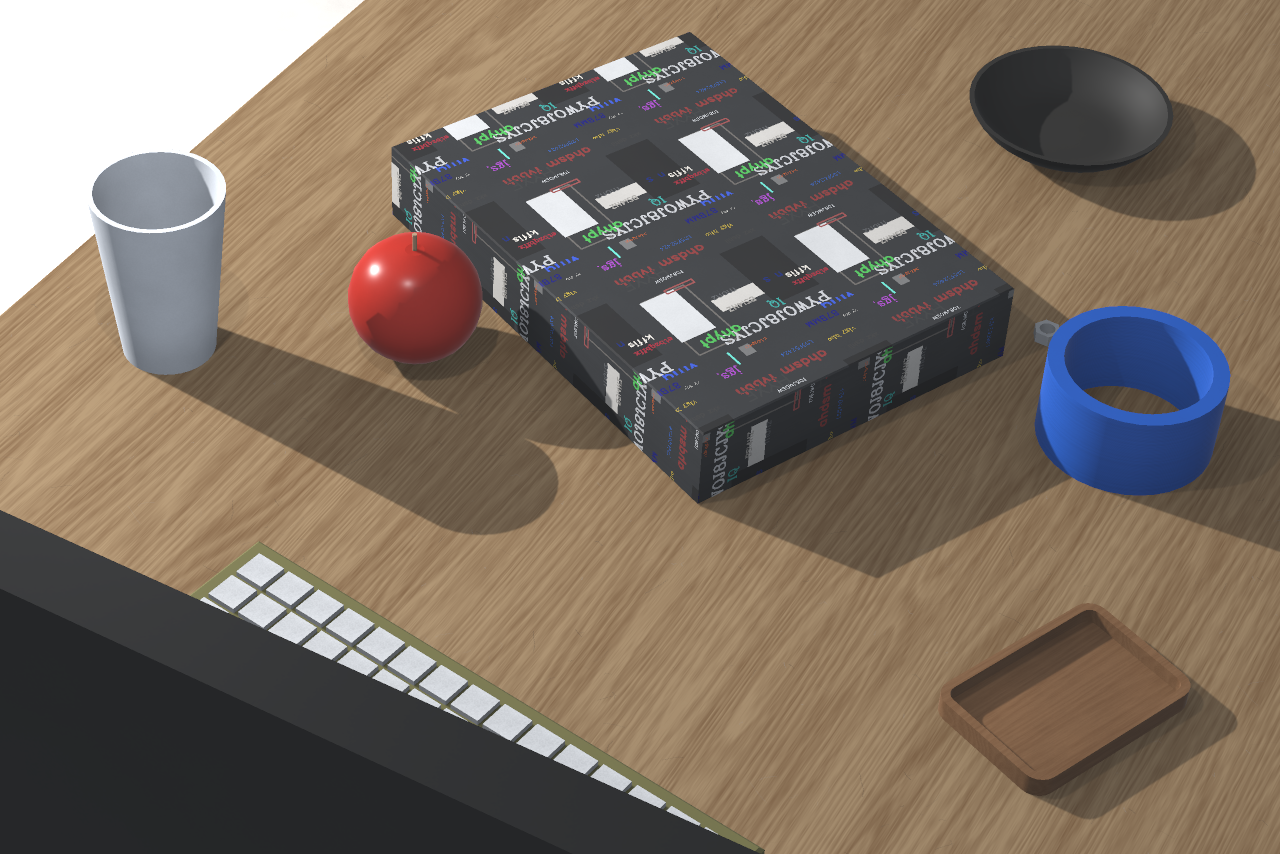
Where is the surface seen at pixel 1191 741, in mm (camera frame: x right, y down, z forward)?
(257, 146, 1321)

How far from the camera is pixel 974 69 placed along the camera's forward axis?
171.8 cm

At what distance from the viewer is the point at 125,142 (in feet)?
8.92

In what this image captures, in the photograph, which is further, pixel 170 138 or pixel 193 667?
pixel 170 138

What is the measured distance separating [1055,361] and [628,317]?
21.9 cm

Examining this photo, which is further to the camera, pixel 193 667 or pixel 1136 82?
pixel 1136 82

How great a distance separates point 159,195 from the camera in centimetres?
146.7

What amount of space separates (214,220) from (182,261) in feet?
0.09

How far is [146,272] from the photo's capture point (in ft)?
4.67

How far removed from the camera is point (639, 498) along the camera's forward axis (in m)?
1.43

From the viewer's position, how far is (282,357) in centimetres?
149.3

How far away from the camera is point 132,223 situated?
1.47 meters

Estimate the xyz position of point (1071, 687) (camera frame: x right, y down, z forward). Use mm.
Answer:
(203, 123, 1339)

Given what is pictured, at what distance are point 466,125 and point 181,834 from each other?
952 mm

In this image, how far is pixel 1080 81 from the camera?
1.70 metres

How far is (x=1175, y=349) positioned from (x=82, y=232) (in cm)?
139.4

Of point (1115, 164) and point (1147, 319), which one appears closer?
point (1147, 319)

